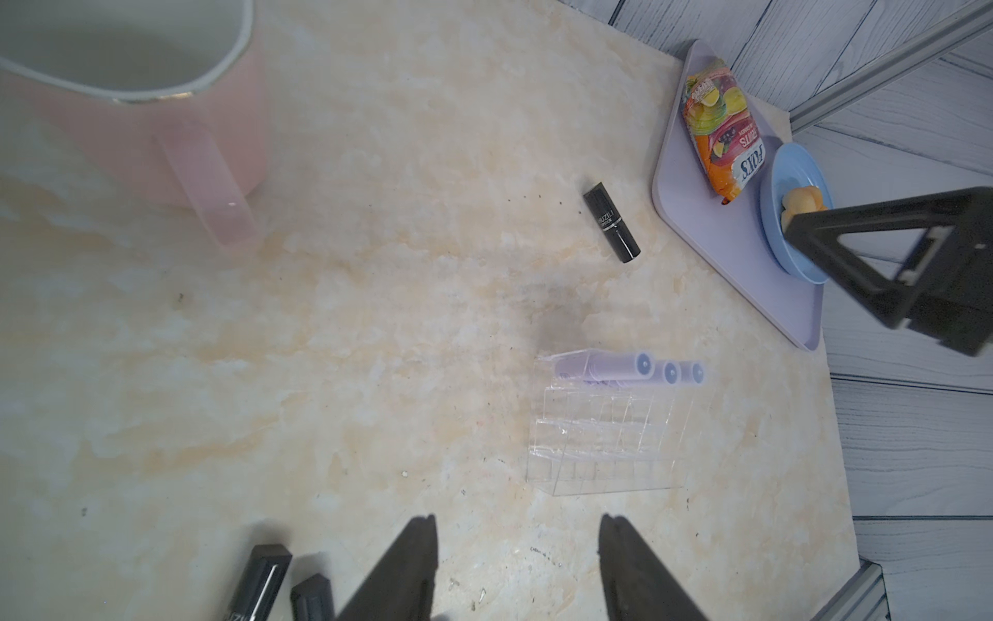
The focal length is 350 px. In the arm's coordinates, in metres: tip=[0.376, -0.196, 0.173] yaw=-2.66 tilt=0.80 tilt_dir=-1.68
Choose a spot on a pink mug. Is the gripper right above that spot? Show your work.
Pink mug: pixel (167, 128)
Spot straight below the gripper: (391, 447)
Offset right in the picture ≈ -0.097 m
Offset up in the picture ≈ 0.113 m
Picture right, in the arm's axes = (cos(yaw), sin(yaw)) = (cos(-2.66), sin(-2.66)) = (-0.886, -0.463)
Picture up, in the arm's axes = (-sin(yaw), cos(yaw)) = (0.463, -0.886)
Move = offset right * picture right + offset up * picture up = -0.097 * (-0.886, -0.463) + 0.113 * (0.463, -0.886) = (0.138, -0.055) m
New position = tip + move = (0.376, -0.196) + (0.138, -0.055) = (0.514, -0.251) m
Distance to move = sqrt(0.138^2 + (-0.055)^2) = 0.149 m
Lined up (within 0.02 m)? 0.149 >= 0.02, so no
